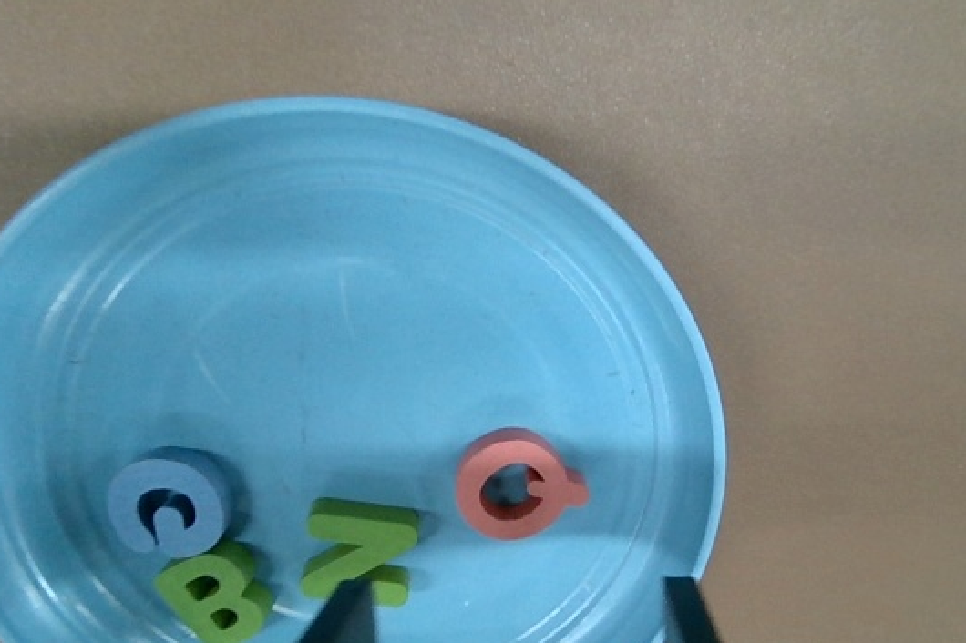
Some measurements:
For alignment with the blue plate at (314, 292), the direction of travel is left.
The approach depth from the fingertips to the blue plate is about 31 millimetres.
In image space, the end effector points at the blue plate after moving up.
